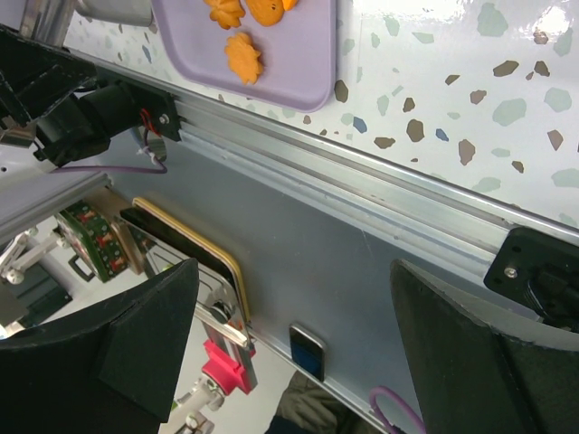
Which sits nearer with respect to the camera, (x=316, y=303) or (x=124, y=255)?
(x=316, y=303)

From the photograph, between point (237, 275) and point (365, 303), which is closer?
point (365, 303)

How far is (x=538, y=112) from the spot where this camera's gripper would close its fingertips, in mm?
186

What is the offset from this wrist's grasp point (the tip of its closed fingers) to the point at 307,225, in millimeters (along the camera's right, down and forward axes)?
(14, -14, 281)

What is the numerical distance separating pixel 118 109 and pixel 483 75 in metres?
0.451

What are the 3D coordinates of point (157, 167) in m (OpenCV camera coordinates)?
(-0.237, -0.094, 0.606)

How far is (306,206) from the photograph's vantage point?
0.412 metres

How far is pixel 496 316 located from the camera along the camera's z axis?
0.084 m

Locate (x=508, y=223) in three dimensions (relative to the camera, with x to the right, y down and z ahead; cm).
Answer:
(16.3, 0.1, 27.1)

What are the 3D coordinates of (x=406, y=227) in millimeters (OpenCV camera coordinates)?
(103, 4, 335)

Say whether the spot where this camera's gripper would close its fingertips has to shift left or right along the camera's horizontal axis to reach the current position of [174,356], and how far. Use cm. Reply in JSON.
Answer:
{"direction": "left", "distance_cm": 4.0}

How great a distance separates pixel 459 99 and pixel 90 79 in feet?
0.993

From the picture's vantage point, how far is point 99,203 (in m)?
0.794

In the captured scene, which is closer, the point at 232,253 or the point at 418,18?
the point at 418,18

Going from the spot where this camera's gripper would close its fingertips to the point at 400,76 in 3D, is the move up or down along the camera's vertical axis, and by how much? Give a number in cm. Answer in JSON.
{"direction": "up", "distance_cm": 12.4}

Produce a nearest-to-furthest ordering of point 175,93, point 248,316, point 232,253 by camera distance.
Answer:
point 175,93 < point 232,253 < point 248,316

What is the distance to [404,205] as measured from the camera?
1.057ft

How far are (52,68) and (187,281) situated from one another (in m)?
0.256

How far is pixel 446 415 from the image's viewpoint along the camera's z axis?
94 mm

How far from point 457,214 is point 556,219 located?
0.223ft

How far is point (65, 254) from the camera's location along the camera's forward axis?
2.325 meters

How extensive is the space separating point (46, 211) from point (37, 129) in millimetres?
395

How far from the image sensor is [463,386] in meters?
0.084

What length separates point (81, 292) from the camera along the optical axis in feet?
8.260

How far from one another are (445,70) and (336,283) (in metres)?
0.296

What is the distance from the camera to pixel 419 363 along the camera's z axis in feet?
0.372

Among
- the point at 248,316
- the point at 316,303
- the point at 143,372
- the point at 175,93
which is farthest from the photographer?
the point at 248,316
